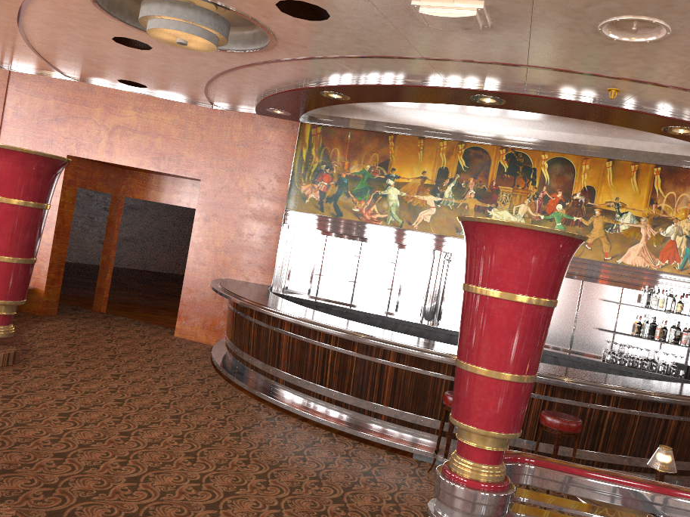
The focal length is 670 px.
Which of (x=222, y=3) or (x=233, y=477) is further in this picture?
(x=222, y=3)

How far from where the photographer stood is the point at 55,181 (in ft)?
8.95

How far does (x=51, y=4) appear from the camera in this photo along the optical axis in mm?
6296

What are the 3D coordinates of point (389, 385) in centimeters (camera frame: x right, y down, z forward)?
(44, 124, 653)

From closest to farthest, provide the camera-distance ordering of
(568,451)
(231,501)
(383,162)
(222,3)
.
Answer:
(231,501), (222,3), (568,451), (383,162)

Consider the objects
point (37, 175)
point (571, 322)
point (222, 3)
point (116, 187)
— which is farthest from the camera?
point (116, 187)

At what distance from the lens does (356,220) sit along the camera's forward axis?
9772mm

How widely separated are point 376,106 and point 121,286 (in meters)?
9.12

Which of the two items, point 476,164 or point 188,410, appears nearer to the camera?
point 188,410

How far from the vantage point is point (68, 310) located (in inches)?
432

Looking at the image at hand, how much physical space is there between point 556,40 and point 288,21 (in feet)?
7.06

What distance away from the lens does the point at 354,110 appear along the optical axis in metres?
9.77

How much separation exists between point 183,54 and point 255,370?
143 inches

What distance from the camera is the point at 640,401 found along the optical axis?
6.21 meters

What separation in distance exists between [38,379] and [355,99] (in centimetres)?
455

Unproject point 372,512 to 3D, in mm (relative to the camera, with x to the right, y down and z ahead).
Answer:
(202, 1836, 4844)

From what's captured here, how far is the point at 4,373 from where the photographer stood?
6718mm

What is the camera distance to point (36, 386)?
6454mm

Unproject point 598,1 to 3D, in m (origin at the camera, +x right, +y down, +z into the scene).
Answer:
(1.55, -1.57, 4.10)

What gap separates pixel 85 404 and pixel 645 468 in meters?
5.28

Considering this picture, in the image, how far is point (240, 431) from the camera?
619 cm

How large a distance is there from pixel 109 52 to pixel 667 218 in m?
7.12

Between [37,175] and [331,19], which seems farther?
[331,19]
